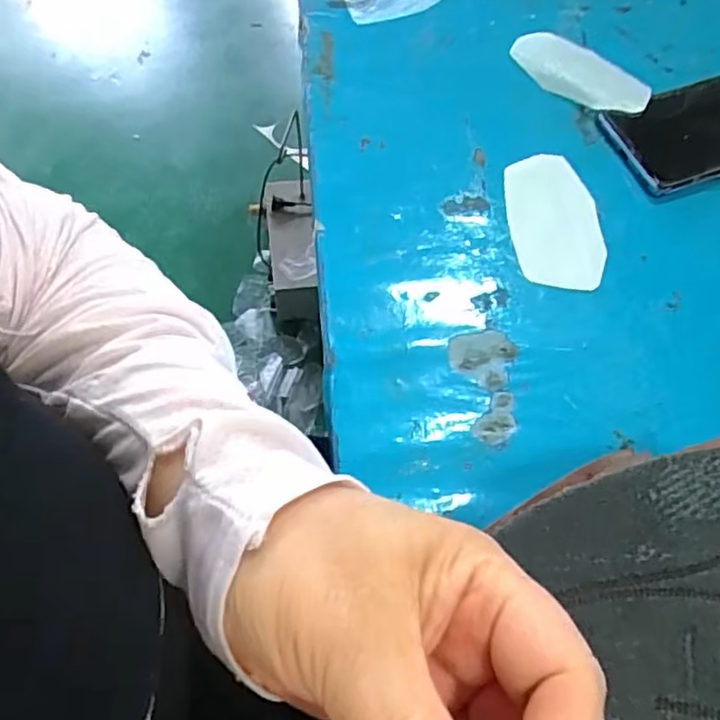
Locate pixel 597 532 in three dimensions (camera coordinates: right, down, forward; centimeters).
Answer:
(8.5, 6.2, 22.9)

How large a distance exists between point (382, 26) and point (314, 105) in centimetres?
9.4

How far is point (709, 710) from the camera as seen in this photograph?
0.668ft

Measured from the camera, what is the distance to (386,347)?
1.130ft

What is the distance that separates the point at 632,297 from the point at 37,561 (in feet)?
1.060

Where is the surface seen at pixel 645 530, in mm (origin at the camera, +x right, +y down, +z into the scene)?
(101, 61, 228)

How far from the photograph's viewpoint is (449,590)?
0.158m

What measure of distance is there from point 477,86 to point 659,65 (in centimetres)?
15.0

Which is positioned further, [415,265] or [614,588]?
[415,265]

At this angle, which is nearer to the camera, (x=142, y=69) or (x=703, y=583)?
(x=703, y=583)

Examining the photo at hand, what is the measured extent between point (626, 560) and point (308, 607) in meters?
0.132

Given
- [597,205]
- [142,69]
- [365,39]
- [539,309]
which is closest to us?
[539,309]

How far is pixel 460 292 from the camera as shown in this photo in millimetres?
358

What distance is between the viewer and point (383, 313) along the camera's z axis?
351 mm

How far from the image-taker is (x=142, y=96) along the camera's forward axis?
151.8 centimetres

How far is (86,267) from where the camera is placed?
0.891 ft

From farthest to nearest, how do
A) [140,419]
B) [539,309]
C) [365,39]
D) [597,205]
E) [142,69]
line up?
[142,69] > [365,39] > [597,205] > [539,309] > [140,419]

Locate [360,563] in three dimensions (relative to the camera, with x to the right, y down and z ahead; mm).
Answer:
(0, 49, 154)

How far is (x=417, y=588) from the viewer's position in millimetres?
157

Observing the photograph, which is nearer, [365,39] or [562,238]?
[562,238]

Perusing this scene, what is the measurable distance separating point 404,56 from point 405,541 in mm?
378

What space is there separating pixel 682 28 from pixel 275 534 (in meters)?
0.519

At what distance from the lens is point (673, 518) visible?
228mm
